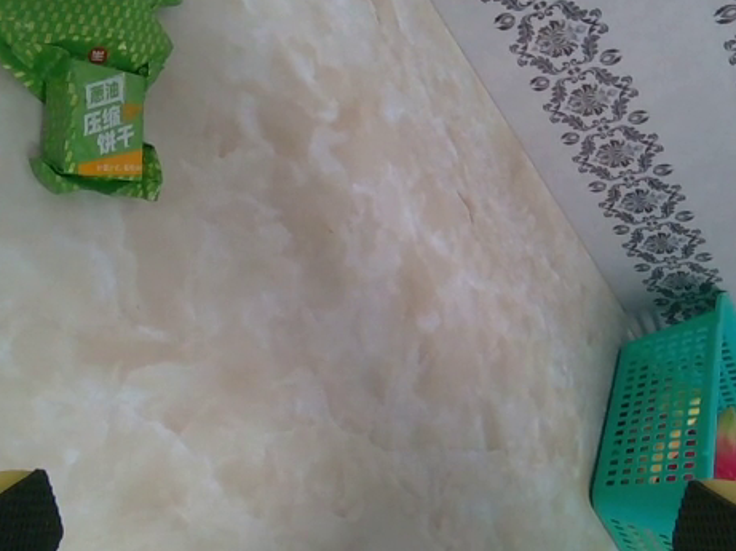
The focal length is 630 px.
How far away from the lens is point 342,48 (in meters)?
0.380

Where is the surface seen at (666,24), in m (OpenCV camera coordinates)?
(0.206, -0.173, 0.433)

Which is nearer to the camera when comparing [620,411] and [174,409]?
[174,409]

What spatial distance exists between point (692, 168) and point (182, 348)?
445 millimetres

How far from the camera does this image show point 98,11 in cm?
23.0

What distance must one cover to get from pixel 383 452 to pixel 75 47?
25.2 centimetres

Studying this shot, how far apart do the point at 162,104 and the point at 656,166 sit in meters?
0.418

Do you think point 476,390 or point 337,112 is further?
point 476,390

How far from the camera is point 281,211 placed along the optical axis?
323 mm

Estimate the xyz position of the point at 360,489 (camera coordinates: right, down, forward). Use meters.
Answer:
(-0.004, 0.115, 0.336)

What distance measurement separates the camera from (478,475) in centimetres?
42.5

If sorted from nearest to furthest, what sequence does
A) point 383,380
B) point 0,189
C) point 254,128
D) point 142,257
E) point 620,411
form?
point 0,189, point 142,257, point 254,128, point 383,380, point 620,411

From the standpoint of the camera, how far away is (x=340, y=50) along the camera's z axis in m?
0.380

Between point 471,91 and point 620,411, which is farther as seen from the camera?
point 620,411

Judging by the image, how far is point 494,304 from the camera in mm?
474

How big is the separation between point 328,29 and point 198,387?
0.740 ft

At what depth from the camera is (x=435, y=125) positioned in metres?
0.449

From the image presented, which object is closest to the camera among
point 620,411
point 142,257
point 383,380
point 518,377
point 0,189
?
point 0,189

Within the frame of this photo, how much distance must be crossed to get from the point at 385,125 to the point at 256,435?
8.39 inches

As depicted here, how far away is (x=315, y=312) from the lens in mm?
330

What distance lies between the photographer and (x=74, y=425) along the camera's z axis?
0.228m

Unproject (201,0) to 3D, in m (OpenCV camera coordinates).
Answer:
(-0.081, -0.133, 0.303)

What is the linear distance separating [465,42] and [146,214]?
1.056 feet
